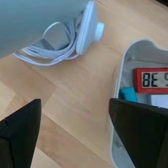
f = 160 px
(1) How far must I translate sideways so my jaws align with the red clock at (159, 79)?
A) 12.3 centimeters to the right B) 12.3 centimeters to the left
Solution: A)
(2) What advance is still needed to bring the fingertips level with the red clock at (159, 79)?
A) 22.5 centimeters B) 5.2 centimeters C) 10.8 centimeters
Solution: C)
